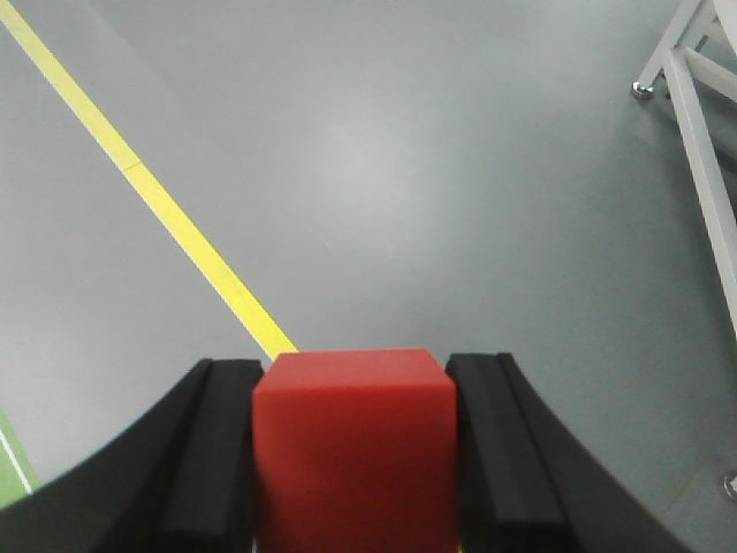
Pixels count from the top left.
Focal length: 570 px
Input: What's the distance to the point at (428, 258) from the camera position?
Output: 1.31m.
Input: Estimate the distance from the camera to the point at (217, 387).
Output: 0.11m.
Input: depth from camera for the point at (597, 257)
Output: 1.34m.
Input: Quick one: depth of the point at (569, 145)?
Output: 1.53m.
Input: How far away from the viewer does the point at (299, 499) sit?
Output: 0.10m.
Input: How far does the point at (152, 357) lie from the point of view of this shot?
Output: 1.14m.
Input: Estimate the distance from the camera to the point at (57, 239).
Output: 1.27m.
